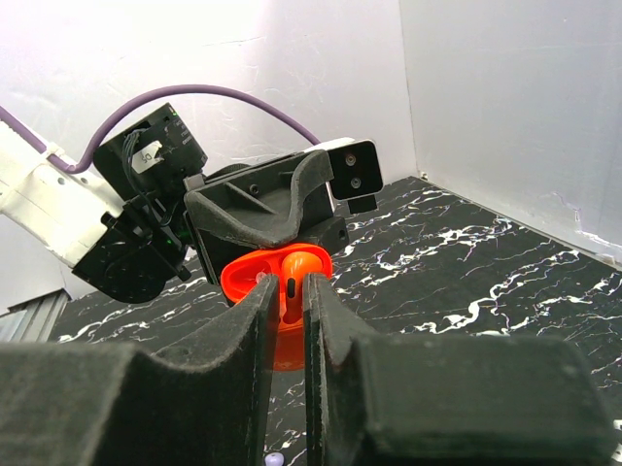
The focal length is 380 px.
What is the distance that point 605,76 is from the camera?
0.417 meters

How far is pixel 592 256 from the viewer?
18.44 inches

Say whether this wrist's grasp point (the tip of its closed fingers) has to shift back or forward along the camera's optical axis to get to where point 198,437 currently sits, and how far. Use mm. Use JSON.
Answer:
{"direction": "back", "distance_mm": 93}

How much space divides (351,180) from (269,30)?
0.468 m

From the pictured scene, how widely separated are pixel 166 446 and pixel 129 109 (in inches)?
11.32

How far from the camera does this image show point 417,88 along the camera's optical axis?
0.732 meters

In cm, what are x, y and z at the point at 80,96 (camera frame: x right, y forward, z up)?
(-35.9, 58.7, 21.8)

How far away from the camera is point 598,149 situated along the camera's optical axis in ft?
1.487

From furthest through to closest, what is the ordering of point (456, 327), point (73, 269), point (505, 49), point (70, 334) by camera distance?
1. point (70, 334)
2. point (505, 49)
3. point (456, 327)
4. point (73, 269)

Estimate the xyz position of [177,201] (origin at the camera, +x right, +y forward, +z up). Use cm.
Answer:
(-10.7, 30.3, 2.8)

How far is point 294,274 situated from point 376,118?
2.208 feet

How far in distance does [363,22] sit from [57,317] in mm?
731

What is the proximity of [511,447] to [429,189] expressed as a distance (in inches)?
28.97

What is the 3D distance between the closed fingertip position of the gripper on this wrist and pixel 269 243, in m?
0.024

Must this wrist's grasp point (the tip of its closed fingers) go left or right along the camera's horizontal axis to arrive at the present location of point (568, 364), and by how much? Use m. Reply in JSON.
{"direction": "right", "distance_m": 0.030}

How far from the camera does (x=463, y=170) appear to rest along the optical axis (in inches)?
27.18

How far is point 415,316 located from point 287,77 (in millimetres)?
471

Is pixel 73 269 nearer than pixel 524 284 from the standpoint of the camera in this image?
Yes

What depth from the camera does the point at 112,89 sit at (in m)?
0.597

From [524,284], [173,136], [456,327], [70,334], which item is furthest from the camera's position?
[70,334]

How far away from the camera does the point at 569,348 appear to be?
3.4 centimetres

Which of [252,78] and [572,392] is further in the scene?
[252,78]

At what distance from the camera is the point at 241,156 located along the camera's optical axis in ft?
2.304

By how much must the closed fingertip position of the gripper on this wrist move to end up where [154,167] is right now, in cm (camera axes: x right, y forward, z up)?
(-10.6, 12.5, 6.7)

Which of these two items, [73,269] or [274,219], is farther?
[73,269]

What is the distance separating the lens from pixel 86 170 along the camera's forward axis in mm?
299

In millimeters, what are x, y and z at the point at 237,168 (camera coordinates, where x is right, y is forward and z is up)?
(-51, 261, 47)
